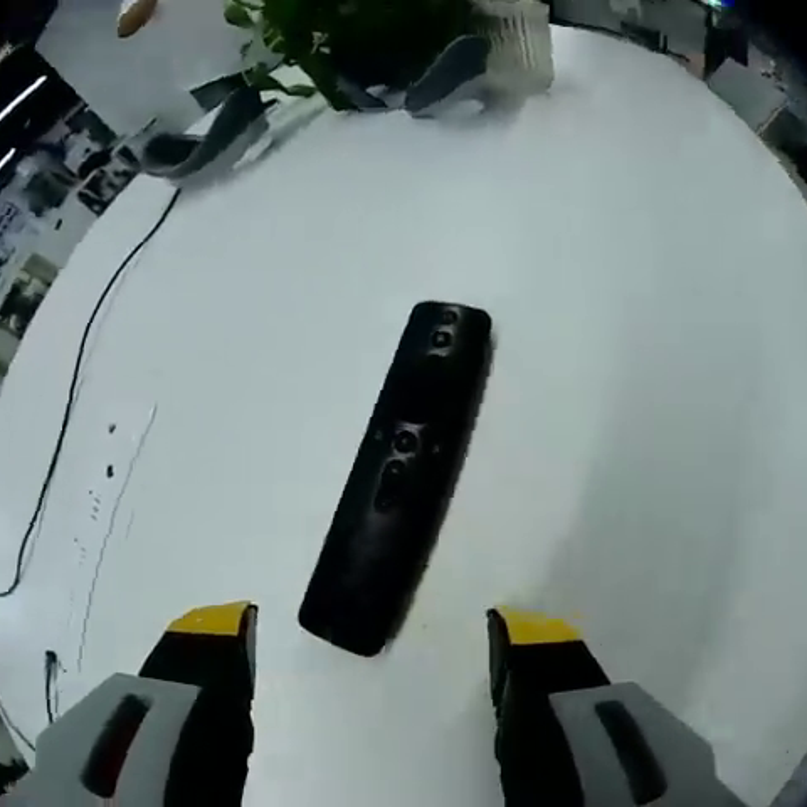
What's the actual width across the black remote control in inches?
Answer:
1.5 inches
